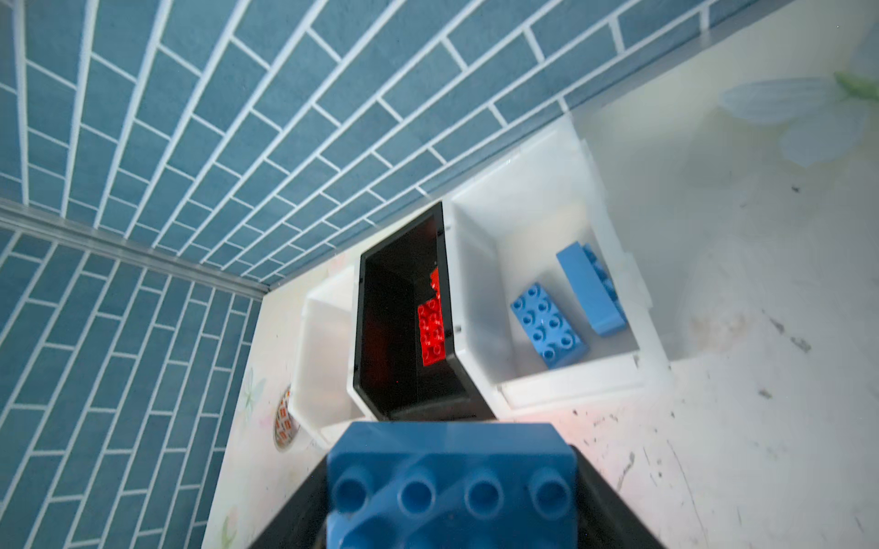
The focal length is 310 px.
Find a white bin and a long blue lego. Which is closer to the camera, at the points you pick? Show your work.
White bin: at (529, 207), depth ≈ 29.4 cm
Long blue lego: at (584, 271), depth ≈ 22.8 cm
Comparison: 22.8 < 29.4
Closer to the camera: long blue lego
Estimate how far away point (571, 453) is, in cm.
6.9
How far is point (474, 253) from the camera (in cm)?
28.2
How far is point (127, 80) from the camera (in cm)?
32.2
